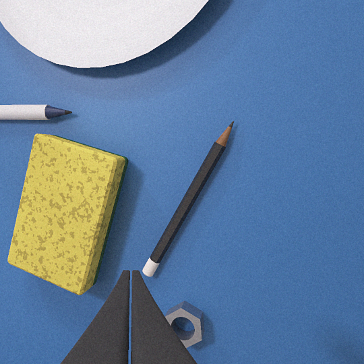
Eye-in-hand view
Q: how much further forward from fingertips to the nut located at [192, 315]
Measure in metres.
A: 0.085 metres
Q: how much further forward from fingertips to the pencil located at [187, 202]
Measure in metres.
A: 0.119 metres
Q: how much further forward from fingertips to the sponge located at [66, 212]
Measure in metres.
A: 0.126 metres
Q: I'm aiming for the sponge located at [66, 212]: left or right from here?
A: left
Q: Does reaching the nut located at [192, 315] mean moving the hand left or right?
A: right
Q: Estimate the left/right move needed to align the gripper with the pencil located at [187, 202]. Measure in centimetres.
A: right: 3.8 centimetres
